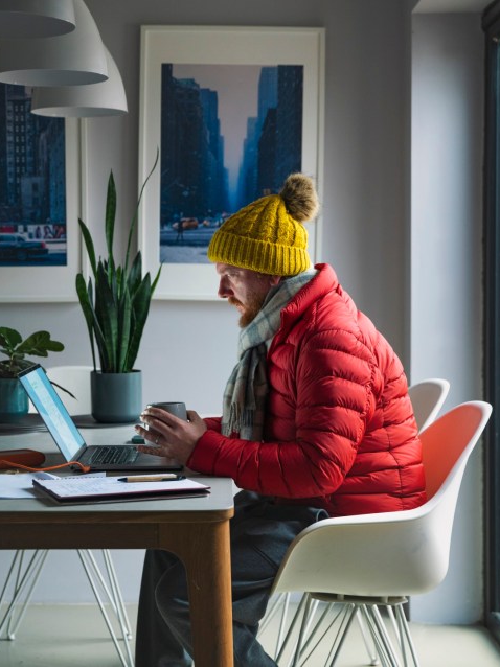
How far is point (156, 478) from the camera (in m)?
2.020
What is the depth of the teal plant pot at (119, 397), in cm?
282.6
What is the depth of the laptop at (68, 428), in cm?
228.7
